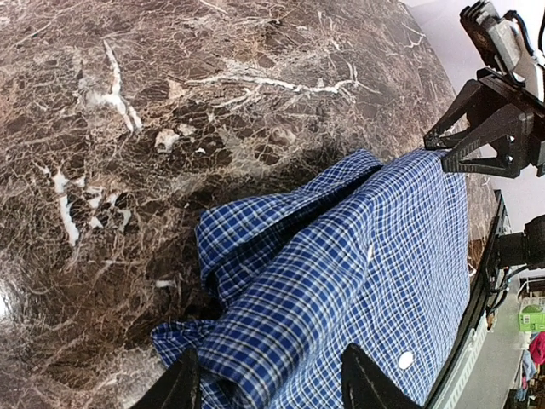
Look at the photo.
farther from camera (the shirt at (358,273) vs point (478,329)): point (478,329)
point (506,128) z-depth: 16.2 centimeters
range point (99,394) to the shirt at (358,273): 15.2 centimeters
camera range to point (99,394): 11.3 centimeters
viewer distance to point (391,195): 17.0 centimeters
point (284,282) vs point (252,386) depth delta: 3.2 centimeters
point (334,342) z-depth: 14.1 centimeters
